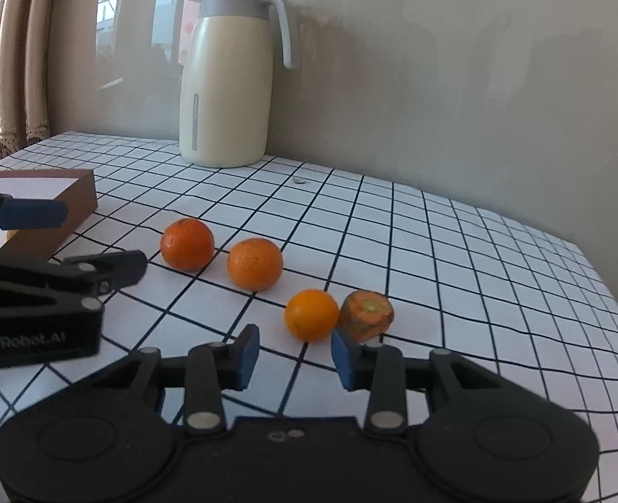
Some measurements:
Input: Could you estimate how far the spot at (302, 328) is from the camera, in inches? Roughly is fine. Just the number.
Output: 7
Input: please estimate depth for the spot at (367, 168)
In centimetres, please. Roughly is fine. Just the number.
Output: 48
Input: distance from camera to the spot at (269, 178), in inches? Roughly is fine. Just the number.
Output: 16
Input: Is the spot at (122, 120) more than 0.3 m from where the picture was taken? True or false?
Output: true
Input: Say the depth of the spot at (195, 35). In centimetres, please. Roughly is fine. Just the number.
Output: 33
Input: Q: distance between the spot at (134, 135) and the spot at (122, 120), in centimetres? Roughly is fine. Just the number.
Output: 5
